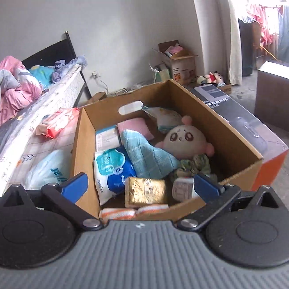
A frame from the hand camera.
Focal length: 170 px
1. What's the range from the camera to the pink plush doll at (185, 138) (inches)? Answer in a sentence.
The pink plush doll at (185, 138) lies at roughly 13.3 in from the camera.
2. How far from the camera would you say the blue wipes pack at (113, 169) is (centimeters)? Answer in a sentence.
Along the camera's viewing axis, the blue wipes pack at (113, 169) is 35.3 cm out.
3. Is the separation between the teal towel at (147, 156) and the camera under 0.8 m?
yes
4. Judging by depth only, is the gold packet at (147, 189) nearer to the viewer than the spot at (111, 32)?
yes
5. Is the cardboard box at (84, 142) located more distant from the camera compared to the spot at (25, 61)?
no
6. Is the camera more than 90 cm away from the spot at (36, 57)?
yes
